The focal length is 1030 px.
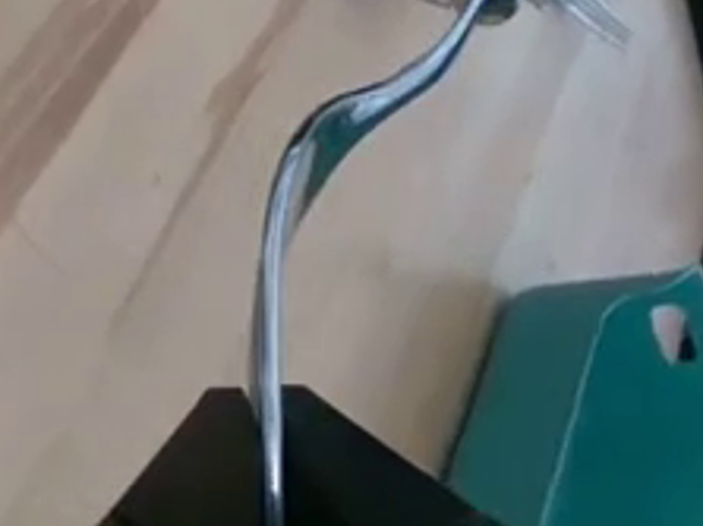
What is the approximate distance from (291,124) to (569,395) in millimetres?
173

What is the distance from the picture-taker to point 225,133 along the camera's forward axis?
0.298 m

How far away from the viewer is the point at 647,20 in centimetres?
67.2

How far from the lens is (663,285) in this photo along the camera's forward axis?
45.3cm

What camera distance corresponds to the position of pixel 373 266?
38.1 centimetres

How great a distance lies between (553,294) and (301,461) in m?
0.391

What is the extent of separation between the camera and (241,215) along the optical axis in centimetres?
30.7

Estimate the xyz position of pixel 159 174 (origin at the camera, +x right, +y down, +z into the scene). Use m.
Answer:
(-0.052, -0.024, 0.272)

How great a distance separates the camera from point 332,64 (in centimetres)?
35.1

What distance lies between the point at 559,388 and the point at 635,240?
0.258 metres

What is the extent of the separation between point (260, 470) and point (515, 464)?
0.352m

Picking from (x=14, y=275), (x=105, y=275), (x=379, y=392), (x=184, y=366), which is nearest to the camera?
(x=14, y=275)

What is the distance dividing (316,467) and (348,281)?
0.280 metres

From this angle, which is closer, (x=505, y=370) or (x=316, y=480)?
(x=316, y=480)

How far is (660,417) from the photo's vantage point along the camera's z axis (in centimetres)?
53.9

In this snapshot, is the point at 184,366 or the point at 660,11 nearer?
the point at 184,366

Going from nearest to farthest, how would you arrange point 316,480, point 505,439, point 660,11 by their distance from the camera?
point 316,480 < point 505,439 < point 660,11

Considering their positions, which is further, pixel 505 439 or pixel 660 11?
pixel 660 11

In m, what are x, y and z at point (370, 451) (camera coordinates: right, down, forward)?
(0.001, 0.016, 0.089)

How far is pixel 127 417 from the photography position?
0.860ft

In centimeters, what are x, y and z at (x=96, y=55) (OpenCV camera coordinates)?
(-6.4, -5.2, 24.9)

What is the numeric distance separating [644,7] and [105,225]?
1.628 ft

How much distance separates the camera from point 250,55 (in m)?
0.308
